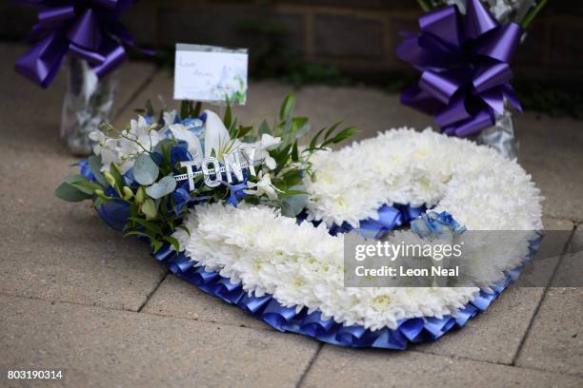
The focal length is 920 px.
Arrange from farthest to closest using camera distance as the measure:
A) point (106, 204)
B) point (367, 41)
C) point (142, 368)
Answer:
point (367, 41), point (106, 204), point (142, 368)

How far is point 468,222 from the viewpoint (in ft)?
8.27

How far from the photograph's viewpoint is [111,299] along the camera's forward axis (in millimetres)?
2506

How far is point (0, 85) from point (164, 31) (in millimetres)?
737

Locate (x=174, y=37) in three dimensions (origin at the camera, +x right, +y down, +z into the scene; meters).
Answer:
(-0.51, -0.69, 4.03)

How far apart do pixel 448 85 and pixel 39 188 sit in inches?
55.3

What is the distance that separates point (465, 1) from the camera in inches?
119

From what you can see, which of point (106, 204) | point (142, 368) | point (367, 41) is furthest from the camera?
point (367, 41)

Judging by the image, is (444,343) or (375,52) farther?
(375,52)

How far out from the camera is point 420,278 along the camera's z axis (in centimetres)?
235

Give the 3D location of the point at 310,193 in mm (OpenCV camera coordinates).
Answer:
(54, -1, 2652)

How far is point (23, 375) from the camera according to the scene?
2178mm

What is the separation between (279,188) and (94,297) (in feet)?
1.97

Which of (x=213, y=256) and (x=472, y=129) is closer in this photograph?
(x=213, y=256)

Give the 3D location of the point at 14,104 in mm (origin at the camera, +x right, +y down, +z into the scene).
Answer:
(-1113, -362, 3686)

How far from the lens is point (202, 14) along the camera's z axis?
3975 mm

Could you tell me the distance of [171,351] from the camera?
228cm

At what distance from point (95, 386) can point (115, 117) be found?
1631 mm

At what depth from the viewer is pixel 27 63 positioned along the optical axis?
10.3 ft

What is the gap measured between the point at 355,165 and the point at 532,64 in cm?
126

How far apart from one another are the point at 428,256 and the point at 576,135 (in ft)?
4.34

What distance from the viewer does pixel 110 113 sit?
3330 mm
